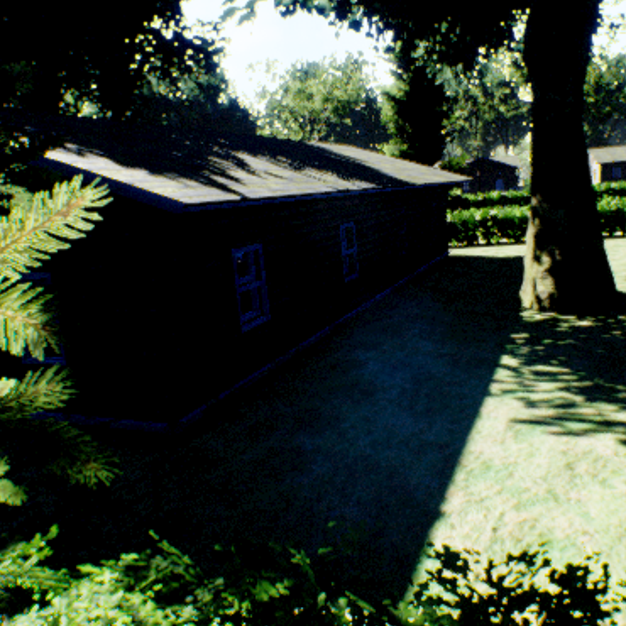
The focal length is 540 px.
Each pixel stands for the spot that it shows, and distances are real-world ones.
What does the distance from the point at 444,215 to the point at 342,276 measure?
1263cm

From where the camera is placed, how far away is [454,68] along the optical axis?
21.5 meters

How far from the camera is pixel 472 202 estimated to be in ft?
171

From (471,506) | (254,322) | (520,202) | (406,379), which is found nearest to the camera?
(471,506)

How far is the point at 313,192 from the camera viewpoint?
33.7ft

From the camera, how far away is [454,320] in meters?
13.9

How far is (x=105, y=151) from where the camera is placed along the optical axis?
946 centimetres

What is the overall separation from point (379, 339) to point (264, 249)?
3676 mm

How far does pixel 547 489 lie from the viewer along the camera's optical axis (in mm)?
6140

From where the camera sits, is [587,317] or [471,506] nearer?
[471,506]

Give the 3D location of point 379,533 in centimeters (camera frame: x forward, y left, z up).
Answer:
(583, -73, -229)

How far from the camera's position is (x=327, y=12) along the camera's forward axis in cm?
972

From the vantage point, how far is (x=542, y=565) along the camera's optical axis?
2661 mm

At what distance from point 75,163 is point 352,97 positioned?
74287 mm

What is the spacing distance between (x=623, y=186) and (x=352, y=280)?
146 ft

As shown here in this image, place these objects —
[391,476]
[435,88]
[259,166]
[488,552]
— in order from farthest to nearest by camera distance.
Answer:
[435,88] > [259,166] > [391,476] > [488,552]

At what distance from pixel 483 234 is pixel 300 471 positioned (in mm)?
24264

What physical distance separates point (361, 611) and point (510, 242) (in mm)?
28532

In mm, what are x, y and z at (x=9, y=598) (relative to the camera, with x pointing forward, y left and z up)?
(3071, 1532, -1442)

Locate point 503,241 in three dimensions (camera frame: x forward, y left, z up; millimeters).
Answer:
(29498, -10833, 4120)

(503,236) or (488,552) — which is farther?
(503,236)

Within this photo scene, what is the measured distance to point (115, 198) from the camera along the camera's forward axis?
8.37 meters

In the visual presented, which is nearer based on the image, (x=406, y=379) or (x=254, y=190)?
(x=254, y=190)
